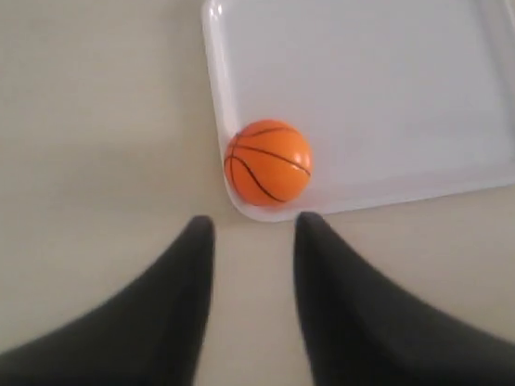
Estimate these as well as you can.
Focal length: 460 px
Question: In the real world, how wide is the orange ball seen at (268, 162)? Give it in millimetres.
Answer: 56 millimetres

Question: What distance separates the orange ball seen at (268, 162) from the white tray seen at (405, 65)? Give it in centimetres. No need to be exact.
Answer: 16 centimetres

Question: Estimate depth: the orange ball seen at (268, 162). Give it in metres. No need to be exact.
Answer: 0.28 metres

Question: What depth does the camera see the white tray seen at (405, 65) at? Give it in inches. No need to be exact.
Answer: 15 inches

